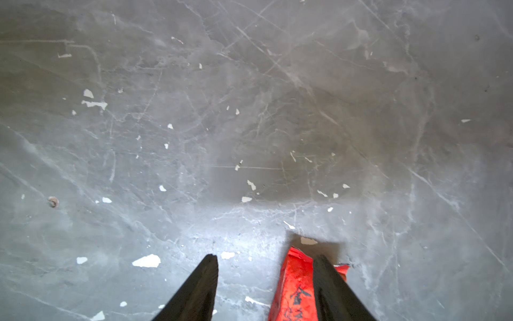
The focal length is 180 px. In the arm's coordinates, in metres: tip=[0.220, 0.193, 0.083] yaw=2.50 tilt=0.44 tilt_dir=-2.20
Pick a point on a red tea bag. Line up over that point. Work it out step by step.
Red tea bag: at (297, 286)
Where the gripper would land: (263, 214)
Gap right in the picture ≈ 0.030 m
Gap up in the picture ≈ -0.051 m
Picture right, in the arm's axes = (cos(yaw), sin(yaw)) = (cos(2.50), sin(2.50)) = (-0.801, 0.598)
Picture up, in the arm's axes = (-sin(yaw), cos(yaw)) = (-0.598, -0.801)
Move = gap right × picture right + gap up × picture up = 0.030 × (-0.801, 0.598) + (-0.051) × (-0.598, -0.801) = (0.006, 0.059) m
Target = tip + move = (0.220, 0.193) + (0.006, 0.059) = (0.226, 0.252) m
Distance to move = √(0.006² + 0.059²) = 0.059 m
Already lined up (within 0.02 m)? 0.059 ≥ 0.02, so no
